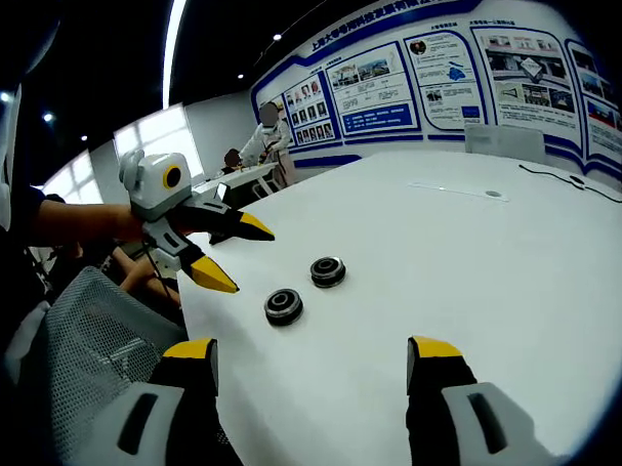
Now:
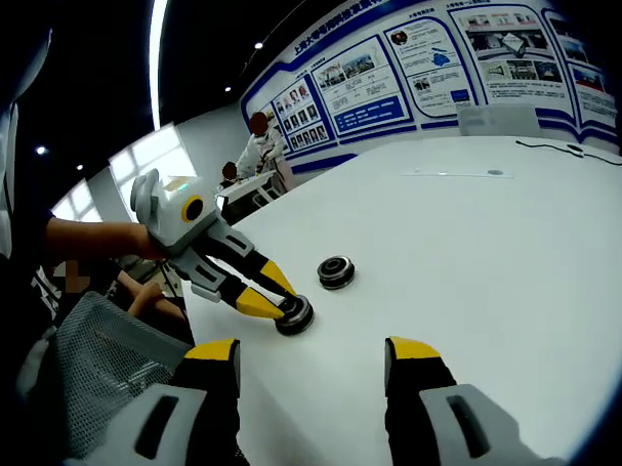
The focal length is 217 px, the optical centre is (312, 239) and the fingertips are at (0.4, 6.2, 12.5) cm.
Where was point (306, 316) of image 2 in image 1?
[296, 310]
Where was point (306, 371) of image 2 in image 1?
[292, 362]
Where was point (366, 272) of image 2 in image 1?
[357, 275]
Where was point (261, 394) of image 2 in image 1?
[249, 381]
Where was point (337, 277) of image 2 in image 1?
[329, 276]
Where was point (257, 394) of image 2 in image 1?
[245, 381]
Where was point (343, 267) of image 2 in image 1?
[335, 268]
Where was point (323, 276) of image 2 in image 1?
[315, 274]
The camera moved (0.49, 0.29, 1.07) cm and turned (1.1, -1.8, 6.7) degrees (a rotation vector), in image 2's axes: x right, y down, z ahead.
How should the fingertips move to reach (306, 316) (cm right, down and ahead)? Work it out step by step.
Match in image 1: (296, 310)
Lens distortion: small
With the camera's turn undone = (296, 310) rotated by (-1.1, 1.8, -6.7) degrees = (311, 316)
Parallax in x = 311 - 306 = 5 px, too small to triangulate
Estimated depth ≈ 20.4 cm
Right of the camera ≈ -0.6 cm
Down from the camera ≈ 7.5 cm
Offset = (right, down, depth) - fingertips = (-0.6, 7.5, 20.4) - (0.4, 6.2, 12.5) = (-1.0, 1.3, 7.9) cm
Between the fingers? no
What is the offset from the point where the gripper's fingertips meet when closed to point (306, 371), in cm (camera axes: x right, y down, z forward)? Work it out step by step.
Match in image 1: (292, 362)
Lens distortion: too large to triangulate
Estimated depth ≈ 16.0 cm
Right of the camera ≈ -0.5 cm
Down from the camera ≈ 11.2 cm
Offset = (right, down, depth) - fingertips = (-0.5, 11.2, 16.0) - (0.4, 6.2, 12.5) = (-0.9, 5.0, 3.5) cm
Between the fingers? no
